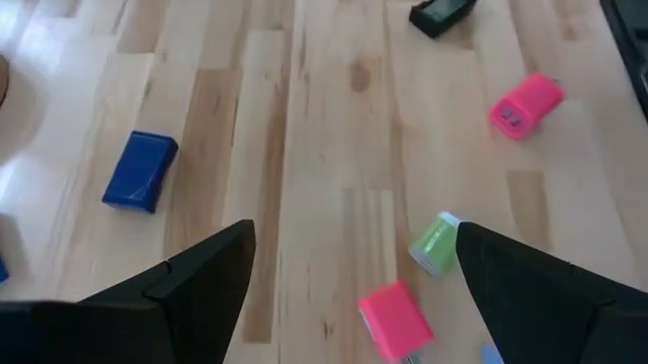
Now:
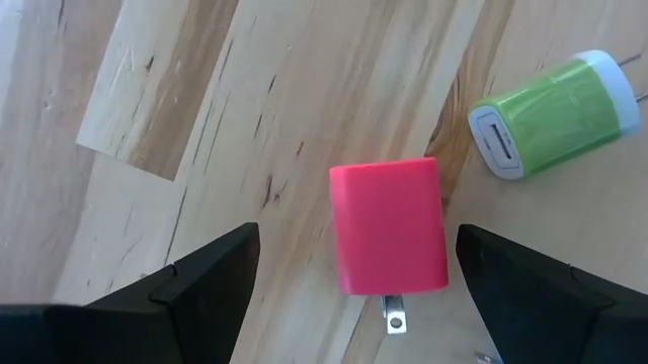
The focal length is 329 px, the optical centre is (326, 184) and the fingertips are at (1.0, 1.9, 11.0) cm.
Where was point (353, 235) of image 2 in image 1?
[382, 328]
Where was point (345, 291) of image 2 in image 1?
[389, 358]
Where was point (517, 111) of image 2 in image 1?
[428, 246]
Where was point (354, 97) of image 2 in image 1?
[352, 262]
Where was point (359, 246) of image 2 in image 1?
[387, 332]
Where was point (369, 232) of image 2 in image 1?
[388, 324]
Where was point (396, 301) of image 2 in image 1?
[416, 358]
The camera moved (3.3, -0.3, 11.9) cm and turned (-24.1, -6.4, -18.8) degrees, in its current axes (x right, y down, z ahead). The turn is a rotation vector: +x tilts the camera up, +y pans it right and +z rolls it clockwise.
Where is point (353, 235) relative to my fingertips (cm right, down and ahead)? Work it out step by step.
Match in image 1: (382, 328)
Lens distortion: small
Corrected for the turn = (382, 328) rotated by (24.1, 6.4, 18.8) degrees = (389, 200)
Parallax in x = 389 - 353 = 36 px
Pixels from centre = 389 - 326 = 63 px
Depth = (focal length × move right - pixels from centre × move ahead) / parallax = (329 × 3.3 - 63 × 11.9) / 36 = (1085.7 - 749.7) / 36 = 336 / 36 = 9.3 cm
Right of the camera = (x - centre x) × depth / focal length = (353 - 326) × 9.3 / 329 = 0.8 cm
Down from the camera = (y - centre y) × depth / focal length = (235 - 184) × 9.3 / 329 = 1.4 cm
From the fingertips = (right, down, depth) - fingertips = (0.8, 1.4, 9.3) - (1.0, 1.9, 11.0) = (-0.2, -0.5, -1.7) cm
Would closing now pinch that exact spot? yes
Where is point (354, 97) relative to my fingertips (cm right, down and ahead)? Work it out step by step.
Match in image 1: (352, 262)
Lens distortion: small
Corrected for the turn = (352, 262) rotated by (24.1, 6.4, 18.8) degrees = (385, 134)
Parallax in y = 134 - 97 = 37 px
Pixels from centre = 134 - 184 = -50 px
Depth = (focal length × move down - pixels from centre × move ahead) / parallax = (329 × (-0.3) - (-50) × 11.9) / 37 = (-98.7 - (-595)) / 37 = 496.3 / 37 = 13.4 cm
Right of the camera = (x - centre x) × depth / focal length = (354 - 326) × 13.4 / 329 = 1.1 cm
Down from the camera = (y - centre y) × depth / focal length = (97 - 184) × 13.4 / 329 = -3.5 cm
From the fingertips = (right, down, depth) - fingertips = (1.1, -3.5, 13.4) - (1.0, 1.9, 11.0) = (0.1, -5.4, 2.4) cm
Would closing now pinch that exact spot? no
